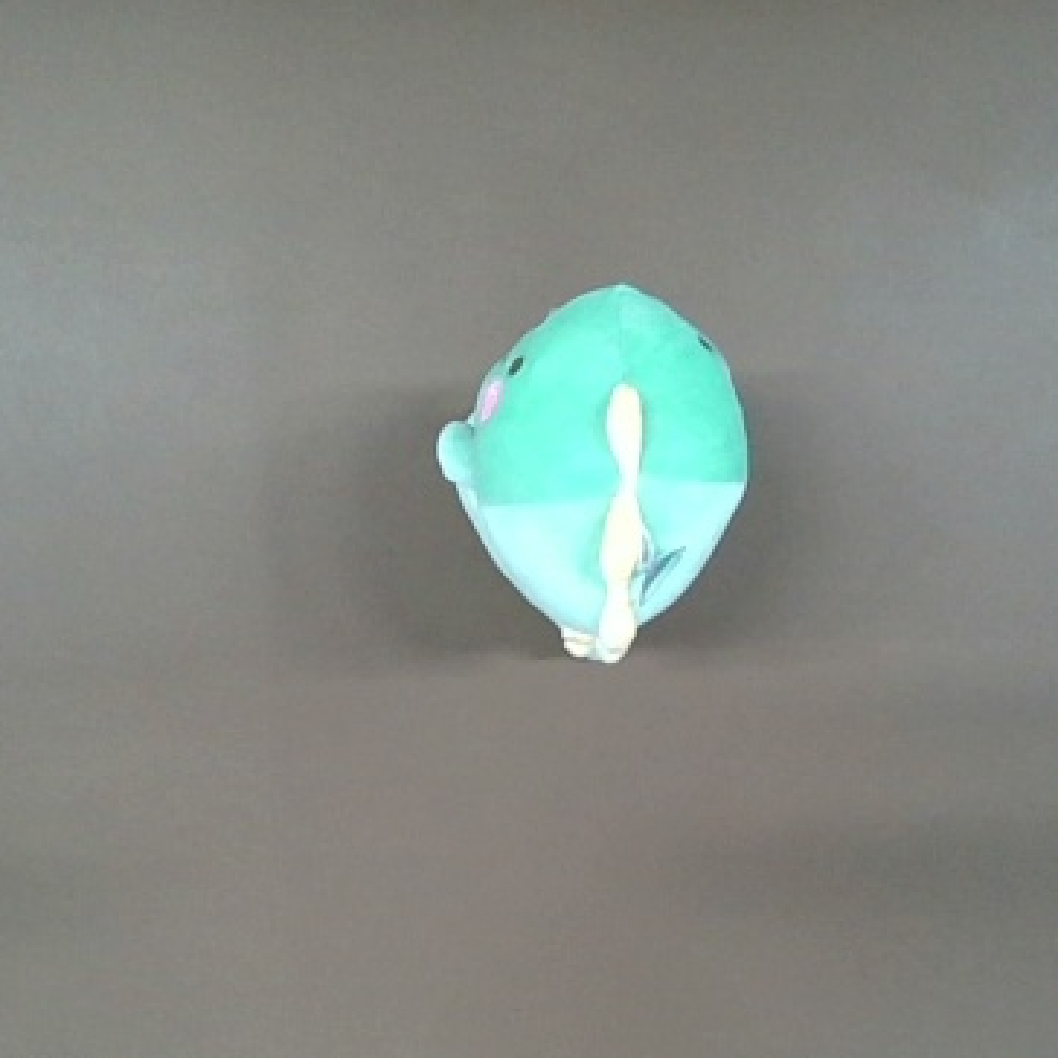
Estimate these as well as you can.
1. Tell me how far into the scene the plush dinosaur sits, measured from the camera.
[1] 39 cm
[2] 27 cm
[1] 39 cm
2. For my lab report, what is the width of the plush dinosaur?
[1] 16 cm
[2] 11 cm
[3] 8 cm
[2] 11 cm
